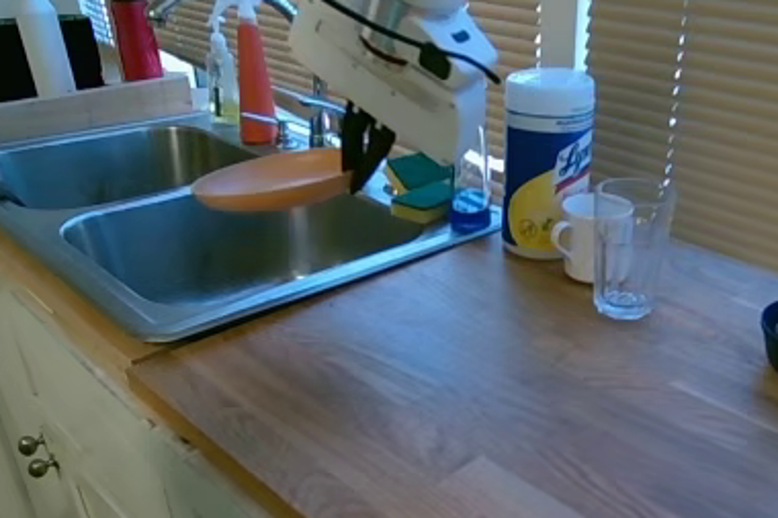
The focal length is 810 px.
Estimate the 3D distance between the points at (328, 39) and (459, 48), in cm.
13.7
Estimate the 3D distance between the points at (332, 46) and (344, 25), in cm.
2.5
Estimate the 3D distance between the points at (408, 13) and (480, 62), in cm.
7.0
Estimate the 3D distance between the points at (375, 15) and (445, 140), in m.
0.115
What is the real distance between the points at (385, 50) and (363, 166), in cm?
13.0
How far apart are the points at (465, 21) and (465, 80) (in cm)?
6.3
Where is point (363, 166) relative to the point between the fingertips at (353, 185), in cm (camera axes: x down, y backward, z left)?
-1.0, 3.3, -1.5
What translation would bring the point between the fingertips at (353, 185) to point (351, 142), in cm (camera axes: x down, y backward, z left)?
-3.2, 4.1, -0.5
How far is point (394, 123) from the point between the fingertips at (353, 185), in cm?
10.7
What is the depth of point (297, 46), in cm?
74.7
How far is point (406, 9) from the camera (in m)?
0.646
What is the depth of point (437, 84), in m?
0.679
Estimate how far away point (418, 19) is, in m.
0.652
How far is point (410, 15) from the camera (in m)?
0.649
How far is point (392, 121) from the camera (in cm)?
73.4
